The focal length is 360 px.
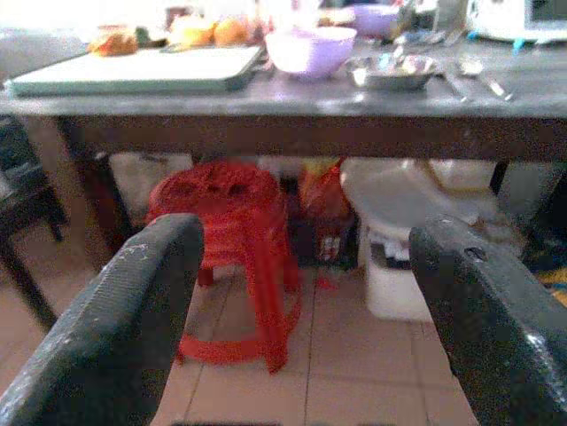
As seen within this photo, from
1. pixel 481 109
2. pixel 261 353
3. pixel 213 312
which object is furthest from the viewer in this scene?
pixel 213 312

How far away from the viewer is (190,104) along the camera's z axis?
0.490 m

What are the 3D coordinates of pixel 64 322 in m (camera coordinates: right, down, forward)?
(-0.037, 0.018, 0.059)

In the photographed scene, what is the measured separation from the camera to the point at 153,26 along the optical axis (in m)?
1.017

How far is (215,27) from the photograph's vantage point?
79.6 centimetres

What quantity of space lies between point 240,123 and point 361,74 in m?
0.180

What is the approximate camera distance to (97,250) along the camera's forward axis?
0.739m

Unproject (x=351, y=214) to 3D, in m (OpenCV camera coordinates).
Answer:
(0.190, 0.004, 1.100)

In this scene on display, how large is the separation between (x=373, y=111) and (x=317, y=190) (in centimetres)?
62.7

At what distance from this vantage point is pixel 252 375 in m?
0.916

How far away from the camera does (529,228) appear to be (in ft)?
3.915

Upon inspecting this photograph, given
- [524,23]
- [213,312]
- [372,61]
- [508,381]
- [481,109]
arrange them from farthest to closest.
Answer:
[213,312] > [524,23] > [372,61] > [481,109] > [508,381]

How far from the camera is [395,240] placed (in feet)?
3.031

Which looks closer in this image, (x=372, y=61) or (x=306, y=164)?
(x=372, y=61)

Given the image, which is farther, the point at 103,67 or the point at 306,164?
the point at 306,164

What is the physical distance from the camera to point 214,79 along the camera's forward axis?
506 mm

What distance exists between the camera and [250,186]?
0.802 m

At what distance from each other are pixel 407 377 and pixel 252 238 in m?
0.540

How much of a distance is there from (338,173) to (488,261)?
106.0cm

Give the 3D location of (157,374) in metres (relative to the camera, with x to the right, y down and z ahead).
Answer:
(-0.025, 0.031, 0.069)

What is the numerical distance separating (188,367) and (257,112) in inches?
28.99

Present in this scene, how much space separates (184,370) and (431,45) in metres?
0.976

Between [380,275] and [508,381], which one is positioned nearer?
[508,381]
